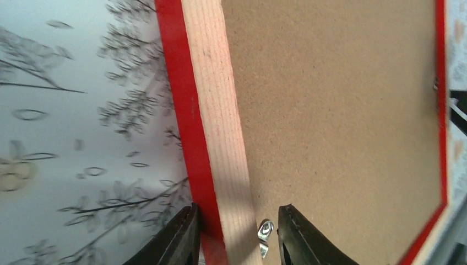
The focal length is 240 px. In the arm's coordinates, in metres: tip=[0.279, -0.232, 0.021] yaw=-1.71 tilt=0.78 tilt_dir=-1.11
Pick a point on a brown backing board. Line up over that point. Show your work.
Brown backing board: pixel (333, 58)
Where the gripper would land: (239, 218)
Offset right in the picture ≈ 0.086 m
Offset up in the picture ≈ 0.079 m
Picture right, in the arm's axes = (cos(yaw), sin(yaw)) = (cos(-1.71), sin(-1.71)) = (-0.139, -0.990)
Picture up, in the arm's axes = (-sin(yaw), cos(yaw)) = (0.990, -0.139)
Move = offset right · picture right + offset up · picture up = 0.086 · (-0.139, -0.990) + 0.079 · (0.990, -0.139) = (0.066, -0.096) m
Goal = tip + move = (0.279, -0.232) + (0.066, -0.096) = (0.345, -0.328) m
Distance to move = √(0.066² + (-0.096)²) = 0.116 m
Lined up to begin with (within 0.02 m)? 0.116 ≥ 0.02, so no
